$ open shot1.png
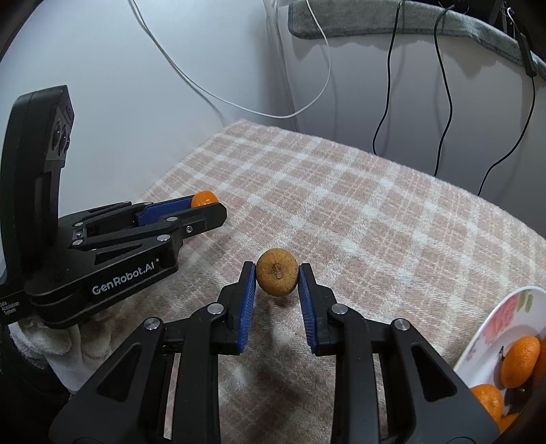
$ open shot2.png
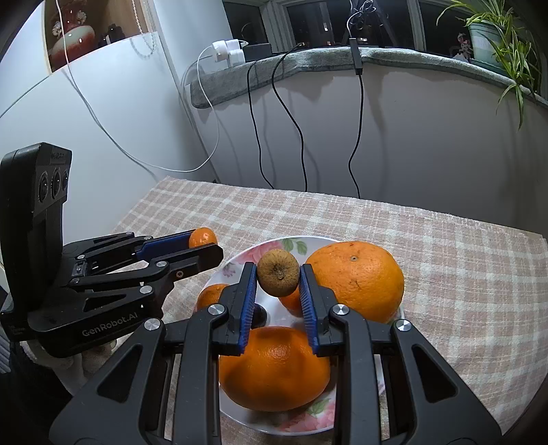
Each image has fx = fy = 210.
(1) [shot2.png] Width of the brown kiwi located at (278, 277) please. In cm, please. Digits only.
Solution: 2.3
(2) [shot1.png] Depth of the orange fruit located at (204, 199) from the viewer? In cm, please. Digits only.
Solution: 16.2
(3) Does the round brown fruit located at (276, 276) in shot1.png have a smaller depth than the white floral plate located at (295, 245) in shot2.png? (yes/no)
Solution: yes
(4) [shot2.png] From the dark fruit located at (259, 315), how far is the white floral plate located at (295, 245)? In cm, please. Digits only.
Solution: 7.7
